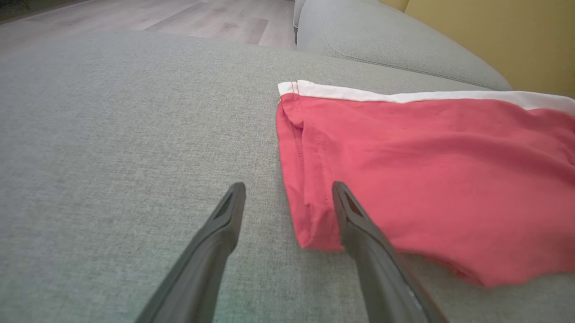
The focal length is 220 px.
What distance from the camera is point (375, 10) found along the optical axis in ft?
2.676

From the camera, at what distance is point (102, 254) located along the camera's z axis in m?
0.099

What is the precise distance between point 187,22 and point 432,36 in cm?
162.9

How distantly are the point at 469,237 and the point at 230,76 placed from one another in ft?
0.753

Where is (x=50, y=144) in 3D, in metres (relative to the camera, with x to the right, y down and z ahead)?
(-0.153, -0.017, 0.134)

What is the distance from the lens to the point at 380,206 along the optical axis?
0.122m

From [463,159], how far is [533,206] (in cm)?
4.8

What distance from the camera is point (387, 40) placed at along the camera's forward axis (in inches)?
21.79

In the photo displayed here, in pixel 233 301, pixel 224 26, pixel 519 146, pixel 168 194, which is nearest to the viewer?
pixel 233 301

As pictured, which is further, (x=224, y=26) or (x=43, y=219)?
(x=224, y=26)

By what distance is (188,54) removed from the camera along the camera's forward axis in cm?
25.4

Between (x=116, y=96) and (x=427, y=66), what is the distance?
619 millimetres

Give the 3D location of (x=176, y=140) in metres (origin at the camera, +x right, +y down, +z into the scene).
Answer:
(-0.076, -0.021, 0.149)

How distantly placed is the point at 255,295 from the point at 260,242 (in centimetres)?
2.5

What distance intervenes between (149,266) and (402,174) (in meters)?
0.150

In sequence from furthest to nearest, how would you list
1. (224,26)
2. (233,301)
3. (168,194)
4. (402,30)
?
(224,26) > (402,30) > (168,194) > (233,301)

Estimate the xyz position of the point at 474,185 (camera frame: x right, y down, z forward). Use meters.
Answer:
(0.120, 0.009, 0.137)

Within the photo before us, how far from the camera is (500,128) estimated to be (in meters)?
0.175

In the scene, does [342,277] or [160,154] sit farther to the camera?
[160,154]

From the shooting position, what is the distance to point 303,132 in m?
0.153

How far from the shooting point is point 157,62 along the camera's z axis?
228 millimetres

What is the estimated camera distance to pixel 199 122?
16.4cm
